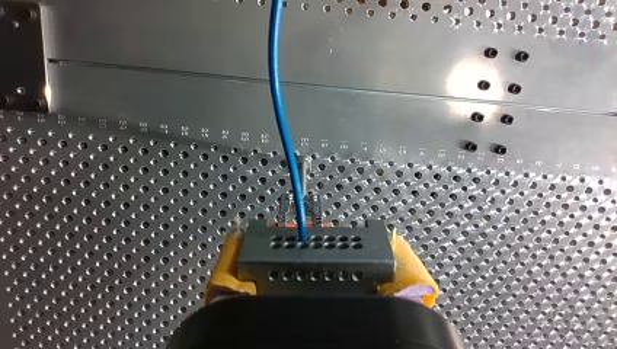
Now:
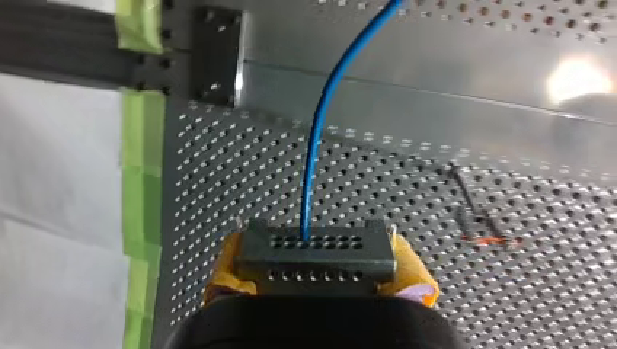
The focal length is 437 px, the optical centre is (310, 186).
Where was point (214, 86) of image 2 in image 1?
[19, 91]
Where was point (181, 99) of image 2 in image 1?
out of view
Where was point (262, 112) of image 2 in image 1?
[81, 116]
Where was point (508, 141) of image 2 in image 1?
[344, 126]
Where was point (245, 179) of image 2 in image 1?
[75, 192]
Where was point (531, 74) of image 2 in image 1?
[355, 56]
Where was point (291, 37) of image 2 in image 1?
[101, 29]
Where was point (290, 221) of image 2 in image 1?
[135, 233]
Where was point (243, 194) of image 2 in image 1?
[76, 208]
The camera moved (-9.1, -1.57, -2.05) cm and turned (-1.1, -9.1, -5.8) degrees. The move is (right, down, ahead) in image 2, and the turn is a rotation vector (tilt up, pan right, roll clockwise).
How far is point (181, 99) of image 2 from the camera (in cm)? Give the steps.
Match in image 1: out of view, so can't triangulate
Estimated depth ~ 48.9 cm
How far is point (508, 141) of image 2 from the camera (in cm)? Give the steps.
Match in image 1: (344, 126)
Lens distortion: small
With the camera's turn undone = (344, 126) rotated by (1.1, 9.1, 5.8) degrees = (422, 123)
Parallax in x = 422 - 508 = -86 px
Pixels from centre = 422 - 310 = 112 px
Depth = (focal length * move right - pixels from centre * move ahead) / parallax = (437 * (-9.1) - 112 * (-2.05)) / (-86) = (-3976.7 - (-229.6)) / (-86) = -3747.1 / (-86) = 43.6 cm
